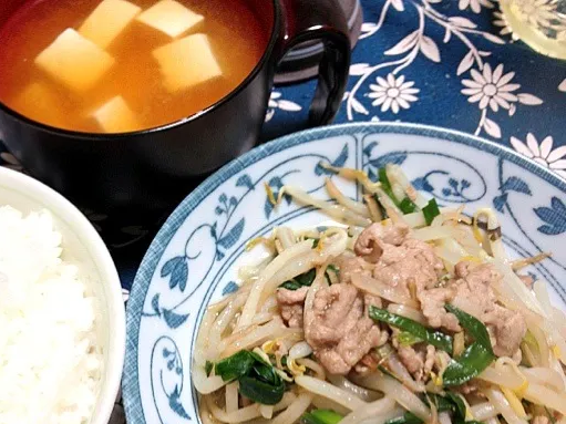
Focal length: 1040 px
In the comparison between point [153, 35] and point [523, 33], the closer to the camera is point [153, 35].
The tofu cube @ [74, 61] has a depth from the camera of 361 millimeters.
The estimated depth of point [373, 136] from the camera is 364 millimeters.
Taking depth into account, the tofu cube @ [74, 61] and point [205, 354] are 113 millimeters apart.
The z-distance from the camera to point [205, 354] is 337 millimeters.
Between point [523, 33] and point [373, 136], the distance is 110 millimeters.
